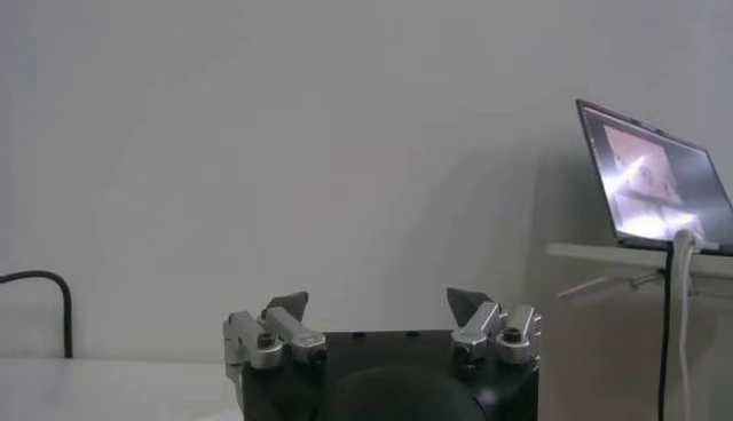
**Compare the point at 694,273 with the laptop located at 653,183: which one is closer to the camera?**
the point at 694,273

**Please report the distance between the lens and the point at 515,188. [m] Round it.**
0.63 m

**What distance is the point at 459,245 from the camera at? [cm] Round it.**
59 cm

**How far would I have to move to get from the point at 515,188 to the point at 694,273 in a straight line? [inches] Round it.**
11 in

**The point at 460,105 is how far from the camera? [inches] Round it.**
23 in

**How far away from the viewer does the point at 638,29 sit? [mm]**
721 mm

